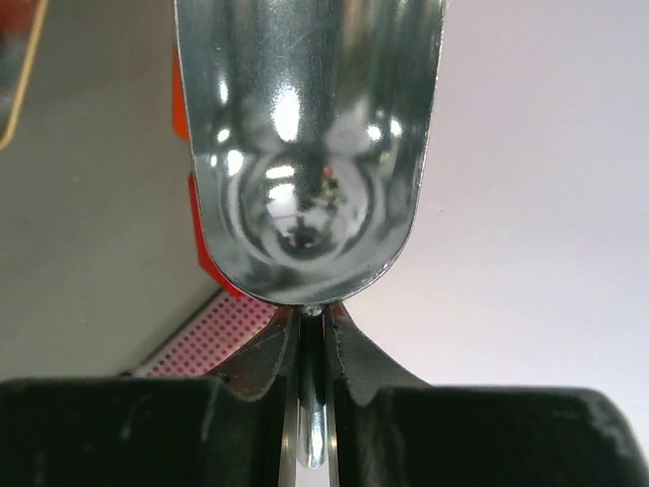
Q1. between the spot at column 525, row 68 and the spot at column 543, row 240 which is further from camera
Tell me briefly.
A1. The spot at column 543, row 240 is the more distant one.

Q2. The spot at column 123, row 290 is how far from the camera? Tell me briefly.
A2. 379 millimetres or so.

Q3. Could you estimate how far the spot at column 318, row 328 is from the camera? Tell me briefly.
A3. Estimated at 108 millimetres.

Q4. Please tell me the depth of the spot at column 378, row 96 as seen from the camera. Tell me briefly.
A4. Roughly 116 millimetres.

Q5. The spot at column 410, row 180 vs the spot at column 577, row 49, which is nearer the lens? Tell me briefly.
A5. The spot at column 410, row 180 is closer.

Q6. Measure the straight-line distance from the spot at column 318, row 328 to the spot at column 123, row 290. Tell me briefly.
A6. The distance is about 333 millimetres.

